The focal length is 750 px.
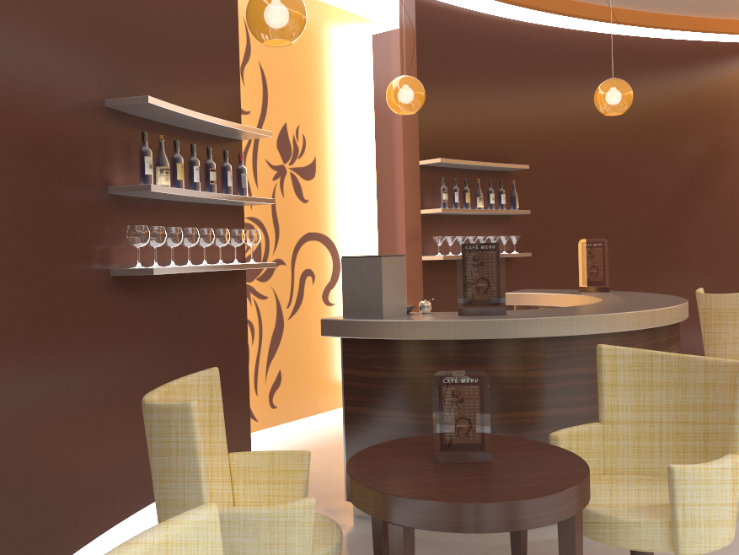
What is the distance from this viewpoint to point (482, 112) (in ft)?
24.2

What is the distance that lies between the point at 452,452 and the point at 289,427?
3.77 m

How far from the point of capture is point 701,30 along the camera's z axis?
8.45 meters

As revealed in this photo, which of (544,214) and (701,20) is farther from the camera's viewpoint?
(701,20)

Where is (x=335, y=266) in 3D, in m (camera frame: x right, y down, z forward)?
(-0.32, -0.10, 7.03)

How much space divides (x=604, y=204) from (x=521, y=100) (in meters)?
1.56

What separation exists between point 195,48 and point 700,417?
349 cm

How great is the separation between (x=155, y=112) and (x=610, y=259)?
5.81 m

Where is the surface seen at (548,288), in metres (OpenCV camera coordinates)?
(1.89, 0.11, 7.92)

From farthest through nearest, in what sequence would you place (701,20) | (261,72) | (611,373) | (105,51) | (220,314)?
(701,20), (261,72), (220,314), (105,51), (611,373)

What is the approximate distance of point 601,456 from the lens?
3296 millimetres

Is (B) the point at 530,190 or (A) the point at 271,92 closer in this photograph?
(A) the point at 271,92

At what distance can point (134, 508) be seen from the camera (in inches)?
157

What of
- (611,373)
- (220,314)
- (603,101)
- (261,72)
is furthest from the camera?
(261,72)

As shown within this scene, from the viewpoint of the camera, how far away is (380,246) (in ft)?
26.4

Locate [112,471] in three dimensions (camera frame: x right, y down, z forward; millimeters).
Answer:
(-1308, 983, 3804)

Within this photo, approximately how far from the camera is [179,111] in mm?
4008

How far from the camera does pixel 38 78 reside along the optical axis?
10.6ft

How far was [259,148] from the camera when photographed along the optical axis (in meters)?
6.24

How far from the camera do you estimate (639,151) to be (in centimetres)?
843

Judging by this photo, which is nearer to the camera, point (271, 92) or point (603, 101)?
point (603, 101)

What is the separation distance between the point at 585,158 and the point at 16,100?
6.36 m

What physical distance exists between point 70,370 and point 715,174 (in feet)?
25.4
